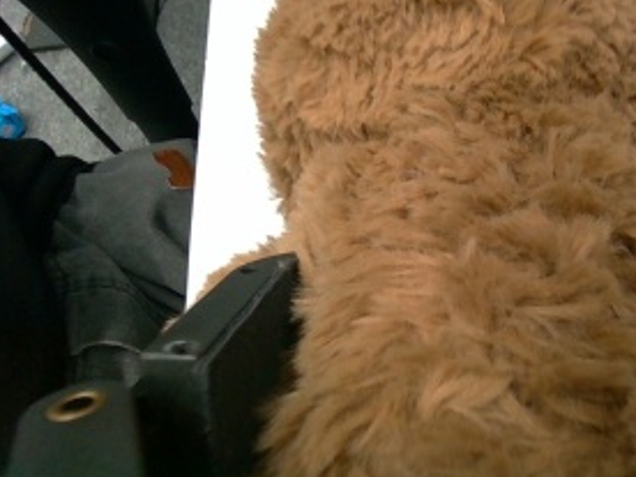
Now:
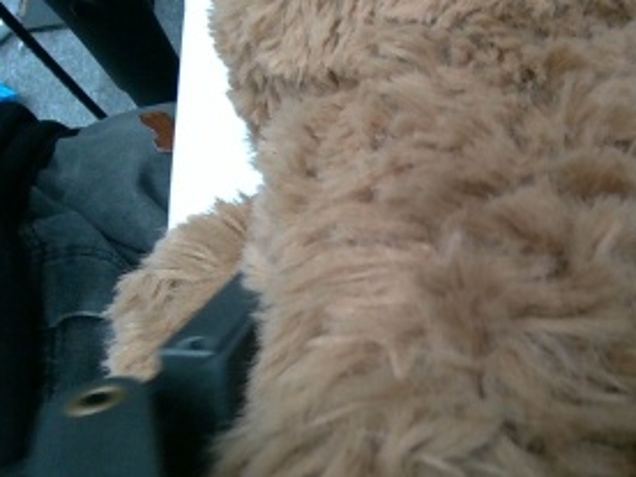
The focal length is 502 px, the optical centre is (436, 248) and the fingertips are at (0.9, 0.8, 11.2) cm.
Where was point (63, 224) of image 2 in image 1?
[84, 257]
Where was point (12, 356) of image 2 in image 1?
[40, 382]
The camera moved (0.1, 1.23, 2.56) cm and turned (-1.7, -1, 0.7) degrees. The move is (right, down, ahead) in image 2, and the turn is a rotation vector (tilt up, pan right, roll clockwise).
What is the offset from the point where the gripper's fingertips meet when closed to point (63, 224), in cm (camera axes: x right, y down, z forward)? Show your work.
In image 1: (84, 257)
Lens distortion: small
Corrected for the turn = (84, 257) rotated by (1.7, 1, -0.7) degrees = (97, 246)
Parallax in x = 97 - 63 = 34 px
Pixels from centre = 97 - 436 = -339 px
Depth = (focal length * move right - pixels from centre * move ahead) / parallax = (502 * 0.1 - (-339) * 2.56) / 34 = (50.2 - (-867.84)) / 34 = 918.04 / 34 = 27.0 cm
Right of the camera ≈ -20.3 cm
Down from the camera ≈ -1.3 cm
Offset = (right, down, depth) - fingertips = (-20.3, -1.3, 27.0) - (0.9, 0.8, 11.2) = (-21.2, -2.1, 15.8) cm
Between the fingers? no
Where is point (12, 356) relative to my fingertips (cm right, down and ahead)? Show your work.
In image 1: (40, 382)
Lens distortion: small
Corrected for the turn = (40, 382) rotated by (1.7, 1, -0.7) degrees = (58, 369)
Parallax in x = 58 - 12 = 46 px
Pixels from centre = 58 - 436 = -378 px
Depth = (focal length * move right - pixels from centre * move ahead) / parallax = (502 * 0.1 - (-378) * 2.56) / 46 = (50.2 - (-967.68)) / 46 = 1017.88 / 46 = 22.1 cm
Right of the camera ≈ -18.9 cm
Down from the camera ≈ 4.8 cm
Offset = (right, down, depth) - fingertips = (-18.9, 4.8, 22.1) - (0.9, 0.8, 11.2) = (-19.8, 4.0, 10.9) cm
Between the fingers? no
